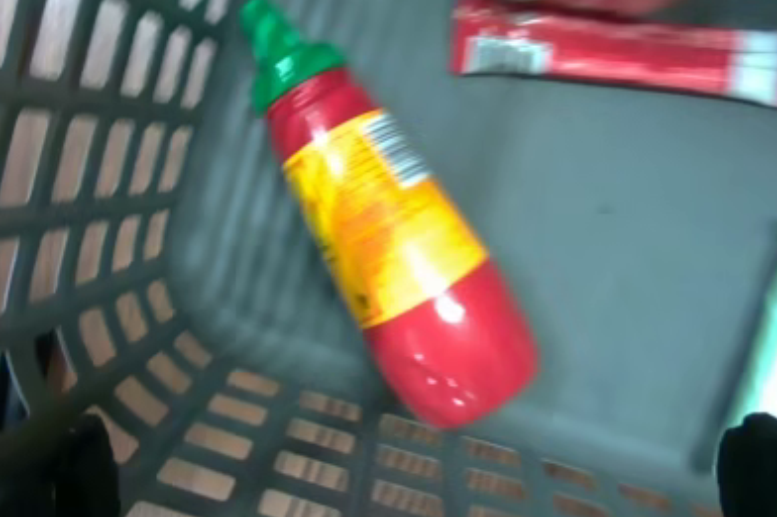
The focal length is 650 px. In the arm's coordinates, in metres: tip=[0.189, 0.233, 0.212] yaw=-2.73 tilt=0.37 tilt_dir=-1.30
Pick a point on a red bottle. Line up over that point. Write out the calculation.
Red bottle: at (433, 308)
Where the gripper would land: (404, 282)
Gap right in the image ≈ 0.010 m
Gap up in the image ≈ -0.009 m
Image right, in the arm's axes = (cos(yaw), sin(yaw)) = (cos(-2.73), sin(-2.73)) = (-0.916, -0.400)
Image up, in the arm's axes = (-sin(yaw), cos(yaw)) = (0.400, -0.916)
Move = gap right × image right + gap up × image up = 0.010 × (-0.916, -0.400) + (-0.009) × (0.400, -0.916) = (-0.013, 0.004) m
New position = tip + move = (0.189, 0.233) + (-0.013, 0.004) = (0.176, 0.237) m
Length of the move = √((-0.013)² + 0.004²) = 0.014 m
Already lined up (within 0.02 m)? 0.014 < 0.02, so yes
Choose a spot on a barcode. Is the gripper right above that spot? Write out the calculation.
Barcode: at (383, 135)
Where the gripper would land: (404, 282)
Gap right in the image ≈ -0.008 m
Gap up in the image ≈ 0.052 m
Image right, in the arm's axes = (cos(yaw), sin(yaw)) = (cos(-2.73), sin(-2.73)) = (-0.916, -0.400)
Image up, in the arm's axes = (-sin(yaw), cos(yaw)) = (0.400, -0.916)
Move = gap right × image right + gap up × image up = -0.008 × (-0.916, -0.400) + 0.052 × (0.400, -0.916) = (0.028, -0.044) m
New position = tip + move = (0.189, 0.233) + (0.028, -0.044) = (0.217, 0.189) m
Length of the move = √(0.028² + (-0.044)²) = 0.052 m
Lined up (within 0.02 m)? 0.052 ≥ 0.02, so no
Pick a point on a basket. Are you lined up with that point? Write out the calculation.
Basket: at (90, 121)
Where the gripper would land: (404, 282)
Gap right in the image ≈ -0.095 m
Gap up in the image ≈ 0.054 m
Image right, in the arm's axes = (cos(yaw), sin(yaw)) = (cos(-2.73), sin(-2.73)) = (-0.916, -0.400)
Image up, in the arm's axes = (-sin(yaw), cos(yaw)) = (0.400, -0.916)
Move = gap right × image right + gap up × image up = -0.095 × (-0.916, -0.400) + 0.054 × (0.400, -0.916) = (0.109, -0.011) m
New position = tip + move = (0.189, 0.233) + (0.109, -0.011) = (0.298, 0.222) m
Length of the move = √(0.109² + (-0.011)²) = 0.110 m
Lined up (within 0.02 m)? 0.110 ≥ 0.02, so no
